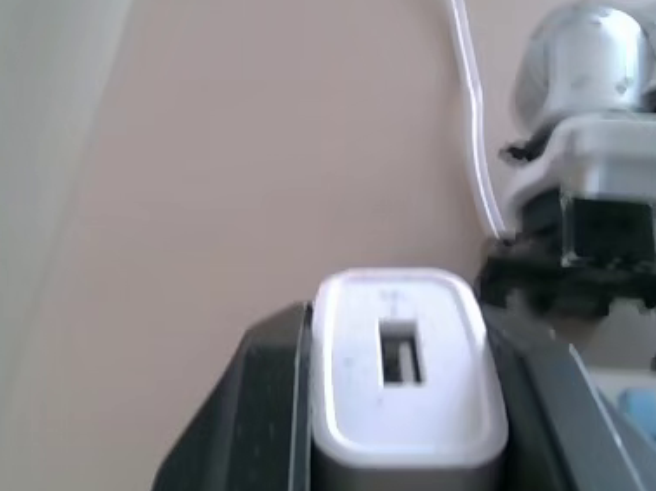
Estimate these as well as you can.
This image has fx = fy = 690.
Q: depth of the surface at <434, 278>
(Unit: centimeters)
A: 9.2 centimeters
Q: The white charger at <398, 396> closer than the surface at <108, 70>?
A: yes
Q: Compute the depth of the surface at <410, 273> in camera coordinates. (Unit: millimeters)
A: 93 millimeters
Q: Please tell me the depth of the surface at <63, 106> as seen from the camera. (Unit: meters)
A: 0.419 meters
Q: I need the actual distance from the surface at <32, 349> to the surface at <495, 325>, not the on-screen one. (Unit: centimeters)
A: 27.2 centimeters
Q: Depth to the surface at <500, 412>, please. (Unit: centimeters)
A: 7.3 centimeters
